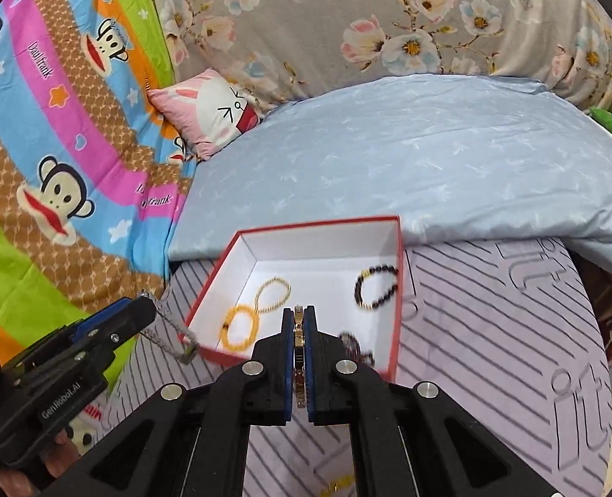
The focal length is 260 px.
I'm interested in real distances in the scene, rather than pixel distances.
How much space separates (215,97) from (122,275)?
0.724 meters

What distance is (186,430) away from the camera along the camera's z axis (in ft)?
0.191

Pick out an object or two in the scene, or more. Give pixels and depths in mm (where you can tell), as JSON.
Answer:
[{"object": "pale blue quilt", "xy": [403, 159], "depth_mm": 436}, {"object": "slim gold bead bracelet", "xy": [273, 294]}, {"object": "black bead bracelet", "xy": [376, 286]}, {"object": "grey striped bedsheet", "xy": [488, 327], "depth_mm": 215}, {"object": "thin gold bangle", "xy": [299, 344]}, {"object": "orange-yellow bead bracelet", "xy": [239, 327]}]

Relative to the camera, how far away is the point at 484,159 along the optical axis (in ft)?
1.202

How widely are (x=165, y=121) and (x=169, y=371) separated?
34.64 inches

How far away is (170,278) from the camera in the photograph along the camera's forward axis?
481 mm

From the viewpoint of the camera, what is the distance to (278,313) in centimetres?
32.5

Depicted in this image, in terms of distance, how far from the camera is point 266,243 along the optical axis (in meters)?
0.378

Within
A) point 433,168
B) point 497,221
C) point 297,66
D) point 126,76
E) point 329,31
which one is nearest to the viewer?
point 497,221

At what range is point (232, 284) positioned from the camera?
35.9 centimetres

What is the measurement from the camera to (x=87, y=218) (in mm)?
428

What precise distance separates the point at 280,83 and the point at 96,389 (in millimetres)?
1117

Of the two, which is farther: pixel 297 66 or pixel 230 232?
pixel 297 66

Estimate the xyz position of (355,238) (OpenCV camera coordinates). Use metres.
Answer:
(0.063, -0.013, 0.328)

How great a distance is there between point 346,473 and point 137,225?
602 millimetres

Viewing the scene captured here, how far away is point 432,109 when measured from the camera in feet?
1.927

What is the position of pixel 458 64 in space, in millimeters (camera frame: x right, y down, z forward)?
(584, -701, 683)

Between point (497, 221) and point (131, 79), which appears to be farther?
point (131, 79)
